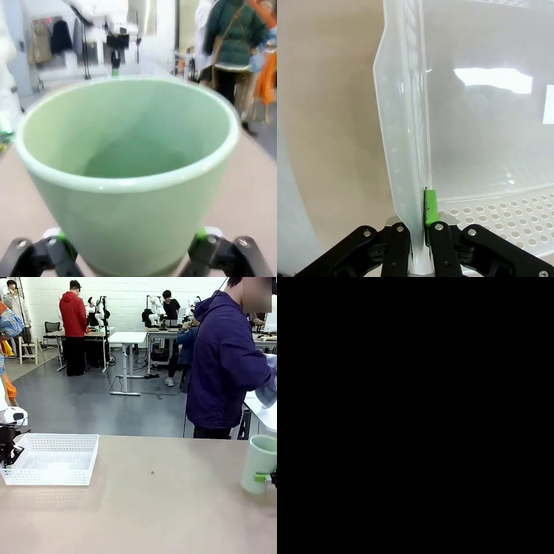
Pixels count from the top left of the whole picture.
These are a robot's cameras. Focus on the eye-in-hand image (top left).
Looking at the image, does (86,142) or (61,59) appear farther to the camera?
(61,59)

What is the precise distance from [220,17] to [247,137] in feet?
4.826

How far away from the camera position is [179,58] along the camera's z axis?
10.055ft

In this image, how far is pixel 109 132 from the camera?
0.404 feet

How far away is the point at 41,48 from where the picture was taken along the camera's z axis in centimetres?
330.0

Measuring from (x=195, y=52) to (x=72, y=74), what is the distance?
2543 millimetres

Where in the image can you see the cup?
(130, 173)

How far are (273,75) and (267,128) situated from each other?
67.4 cm

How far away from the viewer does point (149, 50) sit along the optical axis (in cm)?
375.0

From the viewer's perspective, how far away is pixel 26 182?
1.125 ft

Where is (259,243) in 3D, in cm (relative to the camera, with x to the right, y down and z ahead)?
(17.2, 14.5, 23.5)

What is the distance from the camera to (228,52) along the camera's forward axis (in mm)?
1554

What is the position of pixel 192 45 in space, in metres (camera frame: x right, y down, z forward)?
(1.093, -1.878, 3.859)

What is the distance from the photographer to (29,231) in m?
0.254

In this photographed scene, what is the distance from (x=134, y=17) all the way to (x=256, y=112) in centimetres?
263.0

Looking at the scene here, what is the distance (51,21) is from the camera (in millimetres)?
3183

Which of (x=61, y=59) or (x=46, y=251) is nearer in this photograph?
(x=46, y=251)

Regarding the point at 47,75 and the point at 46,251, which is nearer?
the point at 46,251
